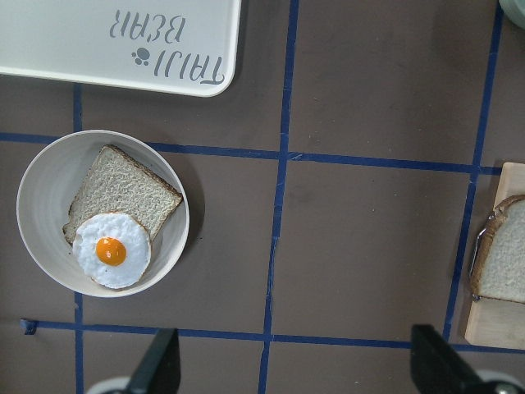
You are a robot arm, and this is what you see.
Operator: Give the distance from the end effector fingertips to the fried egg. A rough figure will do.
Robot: Something like 34 cm.
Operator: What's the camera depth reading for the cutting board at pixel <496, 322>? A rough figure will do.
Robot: Depth: 49 cm.
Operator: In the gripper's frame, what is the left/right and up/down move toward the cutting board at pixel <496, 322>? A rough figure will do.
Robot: You'd move 28 cm to the right and 14 cm down.
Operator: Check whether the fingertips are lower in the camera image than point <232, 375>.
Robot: No.
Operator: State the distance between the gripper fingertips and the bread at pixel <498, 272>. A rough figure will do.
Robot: 41 cm, roughly.
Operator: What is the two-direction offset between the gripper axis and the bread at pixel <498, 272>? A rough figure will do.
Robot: The in-plane displacement from the gripper axis to the bread at pixel <498, 272> amounts to 27 cm to the right and 7 cm down.
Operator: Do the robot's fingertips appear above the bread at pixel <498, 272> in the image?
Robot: No.
